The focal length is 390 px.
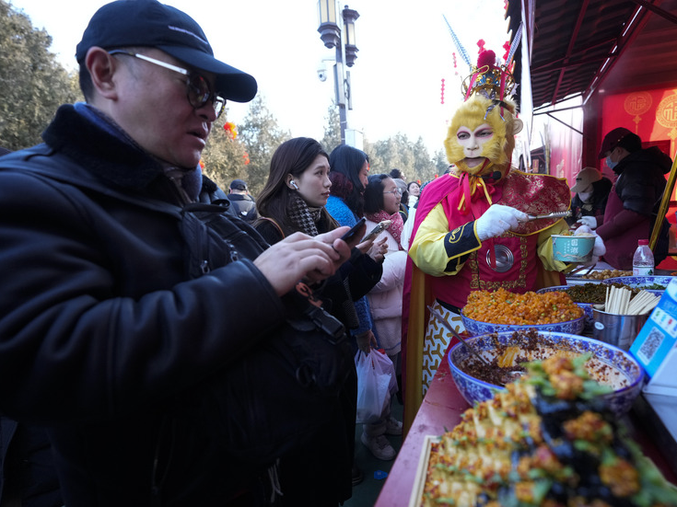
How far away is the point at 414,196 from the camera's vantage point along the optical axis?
1047 centimetres

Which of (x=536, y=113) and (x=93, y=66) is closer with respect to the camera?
(x=93, y=66)

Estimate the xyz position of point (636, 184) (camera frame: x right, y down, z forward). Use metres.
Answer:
(2.98, -0.69, 3.60)

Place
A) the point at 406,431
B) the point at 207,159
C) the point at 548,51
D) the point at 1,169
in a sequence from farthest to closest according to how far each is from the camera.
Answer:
the point at 207,159
the point at 548,51
the point at 406,431
the point at 1,169

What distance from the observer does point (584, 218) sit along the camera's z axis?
3.88 metres

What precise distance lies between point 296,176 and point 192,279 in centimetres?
172

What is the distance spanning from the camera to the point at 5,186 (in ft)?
2.75

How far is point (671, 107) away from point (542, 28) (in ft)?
10.4

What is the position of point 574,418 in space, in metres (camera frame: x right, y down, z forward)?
(0.39, 0.28, 0.61)

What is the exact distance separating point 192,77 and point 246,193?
808 cm

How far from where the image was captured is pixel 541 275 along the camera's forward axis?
253 centimetres

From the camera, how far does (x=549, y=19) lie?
3.76m

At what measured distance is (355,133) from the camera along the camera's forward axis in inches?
389

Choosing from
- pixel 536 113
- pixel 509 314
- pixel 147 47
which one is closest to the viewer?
pixel 147 47

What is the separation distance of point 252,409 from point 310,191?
1.83m

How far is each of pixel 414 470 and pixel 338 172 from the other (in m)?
2.99

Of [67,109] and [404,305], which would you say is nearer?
[67,109]

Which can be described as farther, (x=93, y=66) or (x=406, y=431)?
(x=406, y=431)

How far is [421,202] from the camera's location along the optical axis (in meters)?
2.64

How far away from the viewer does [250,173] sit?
2667 centimetres

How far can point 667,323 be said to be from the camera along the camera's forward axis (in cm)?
99

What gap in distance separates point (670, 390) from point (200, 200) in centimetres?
163

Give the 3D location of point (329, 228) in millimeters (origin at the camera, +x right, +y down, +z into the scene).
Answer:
(-60, -184, 2877)
